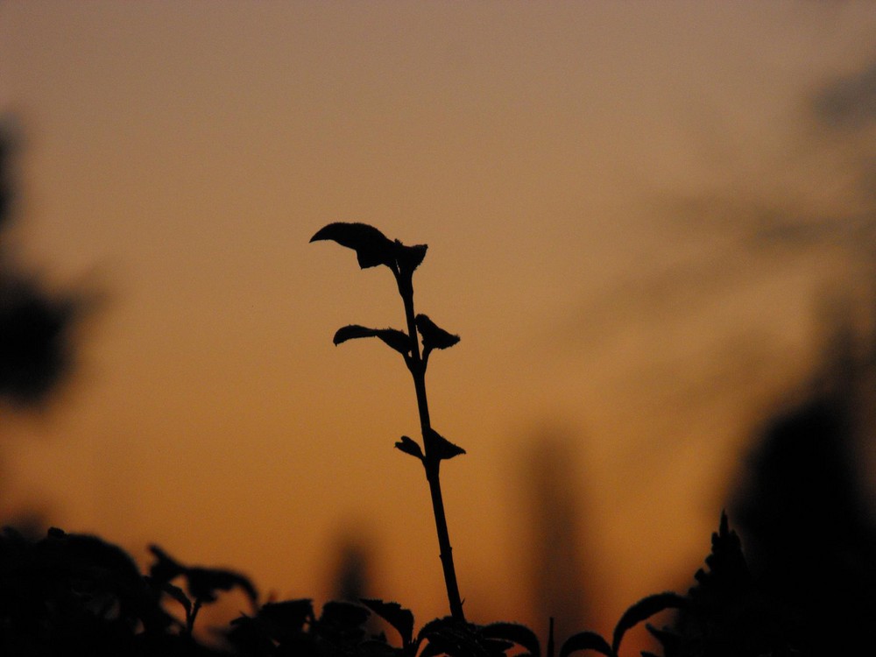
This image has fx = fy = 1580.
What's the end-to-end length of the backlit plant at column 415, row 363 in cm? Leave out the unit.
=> 14.6
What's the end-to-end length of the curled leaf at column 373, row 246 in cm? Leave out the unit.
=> 3.9
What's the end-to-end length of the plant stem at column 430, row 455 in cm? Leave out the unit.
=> 12.0
